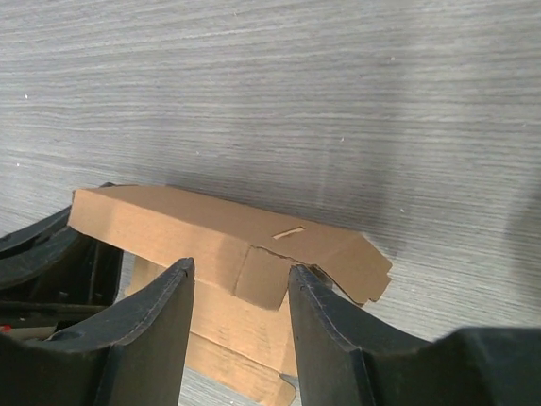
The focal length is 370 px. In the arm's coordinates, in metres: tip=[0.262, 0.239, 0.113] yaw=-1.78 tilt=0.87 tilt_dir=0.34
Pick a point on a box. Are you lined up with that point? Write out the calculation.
Box: pixel (244, 247)
Going straight down, the gripper lands at: (254, 264)
Error right in the picture ~ -0.007 m
Error up in the picture ~ 0.006 m
Picture right, in the arm's axes = (cos(yaw), sin(yaw)) = (cos(-1.78), sin(-1.78)) = (-0.208, -0.978)
Picture up, in the arm's axes = (-sin(yaw), cos(yaw)) = (0.978, -0.208)
Move = error right * picture right + error up * picture up = -0.007 * (-0.208, -0.978) + 0.006 * (0.978, -0.208) = (0.007, 0.006) m
Target = tip + move = (0.262, 0.239) + (0.007, 0.006) = (0.269, 0.245) m
Length of the move = sqrt(0.007**2 + 0.006**2) = 0.009 m
Lined up (within 0.02 m)? 0.009 < 0.02, so yes
